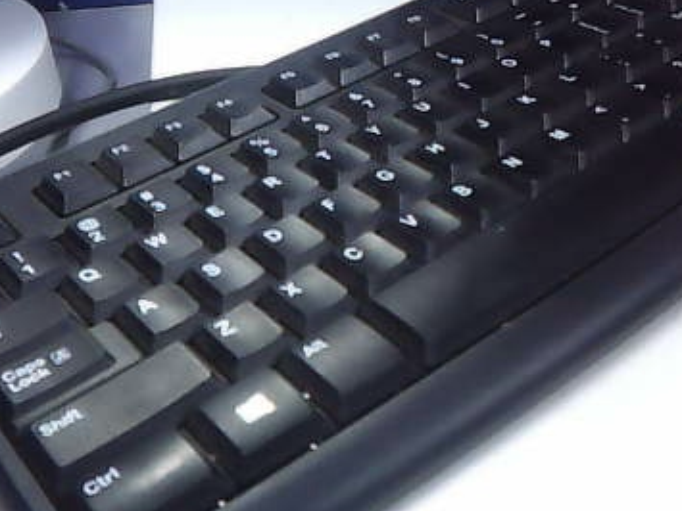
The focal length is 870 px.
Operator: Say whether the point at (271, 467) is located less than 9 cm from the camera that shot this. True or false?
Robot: False
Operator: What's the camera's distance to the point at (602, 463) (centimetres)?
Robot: 18.3 cm
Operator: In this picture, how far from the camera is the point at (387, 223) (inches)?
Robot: 8.2 in
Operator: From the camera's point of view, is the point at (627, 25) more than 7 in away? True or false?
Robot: True
